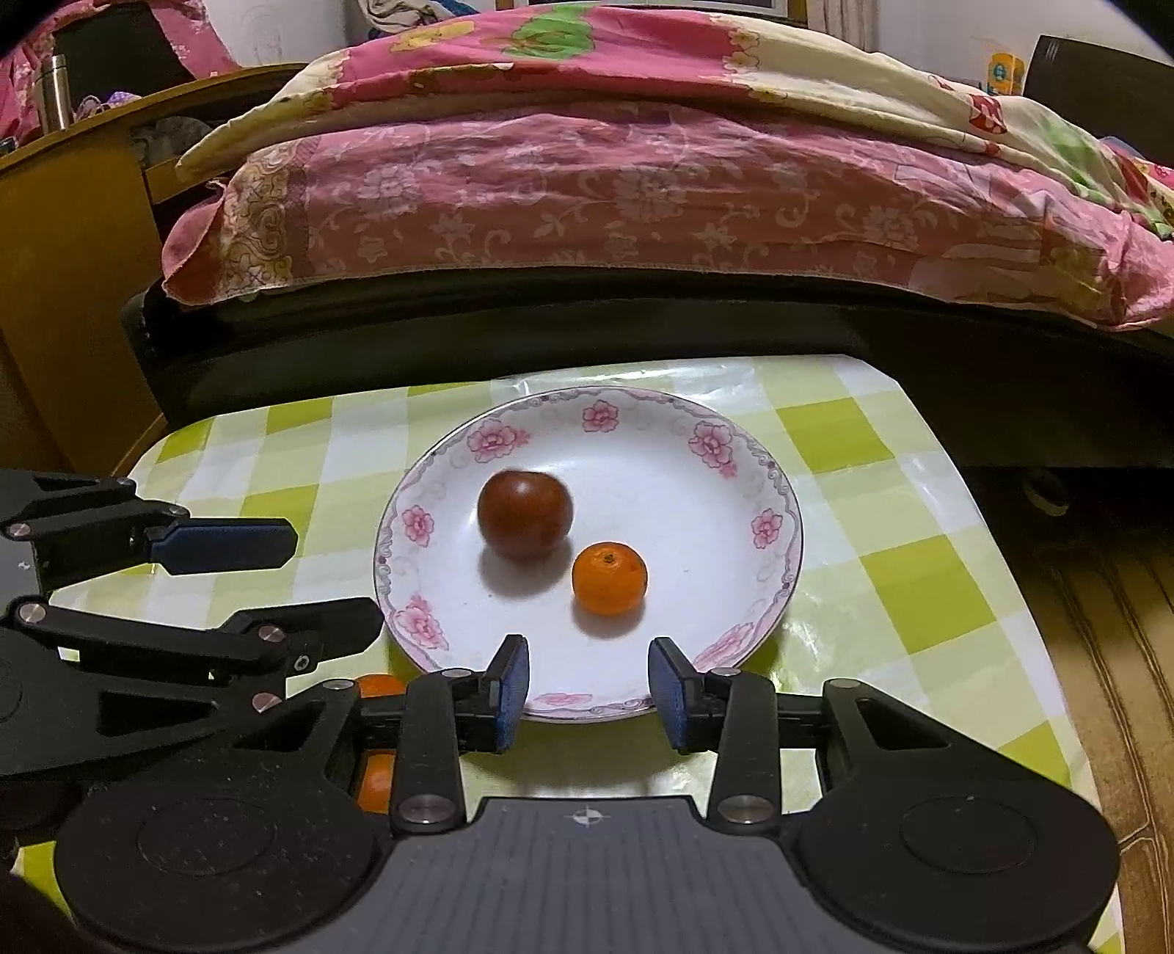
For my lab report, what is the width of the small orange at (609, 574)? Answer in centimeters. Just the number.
2.9
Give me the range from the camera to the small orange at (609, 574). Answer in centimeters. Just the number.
20.8
